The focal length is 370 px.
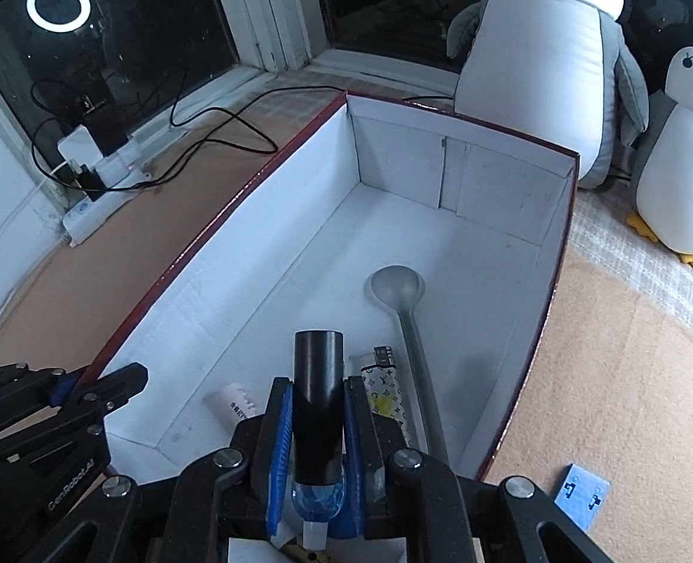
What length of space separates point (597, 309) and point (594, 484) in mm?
143

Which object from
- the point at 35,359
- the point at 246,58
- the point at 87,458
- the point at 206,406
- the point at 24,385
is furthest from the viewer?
the point at 246,58

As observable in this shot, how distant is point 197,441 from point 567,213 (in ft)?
0.936

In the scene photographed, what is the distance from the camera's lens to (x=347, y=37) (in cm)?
52.6

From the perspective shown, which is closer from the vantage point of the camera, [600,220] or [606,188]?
[600,220]

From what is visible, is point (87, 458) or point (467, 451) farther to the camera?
point (467, 451)

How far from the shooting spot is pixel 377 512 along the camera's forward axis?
0.210ft

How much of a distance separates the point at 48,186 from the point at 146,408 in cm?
35.8

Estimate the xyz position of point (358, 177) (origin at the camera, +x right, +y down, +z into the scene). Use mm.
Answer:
(13, -103, 353)

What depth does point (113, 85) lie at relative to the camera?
395 millimetres

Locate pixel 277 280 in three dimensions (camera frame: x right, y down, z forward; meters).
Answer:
(-0.057, -0.001, 0.301)

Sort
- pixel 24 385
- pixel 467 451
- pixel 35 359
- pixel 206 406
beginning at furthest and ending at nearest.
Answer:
pixel 35 359 > pixel 206 406 > pixel 467 451 > pixel 24 385

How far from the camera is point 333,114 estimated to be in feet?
0.887

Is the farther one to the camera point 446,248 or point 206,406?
point 446,248

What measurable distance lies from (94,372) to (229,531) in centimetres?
15.3

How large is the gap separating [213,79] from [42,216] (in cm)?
35.7

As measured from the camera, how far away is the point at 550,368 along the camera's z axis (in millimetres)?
235

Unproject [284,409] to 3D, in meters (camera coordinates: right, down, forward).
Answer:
(-0.017, 0.036, 0.098)

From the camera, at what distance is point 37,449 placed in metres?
0.099

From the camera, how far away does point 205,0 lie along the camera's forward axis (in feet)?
1.409

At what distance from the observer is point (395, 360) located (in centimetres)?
25.3

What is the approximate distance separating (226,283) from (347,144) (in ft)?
0.534

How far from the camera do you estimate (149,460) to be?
195 millimetres
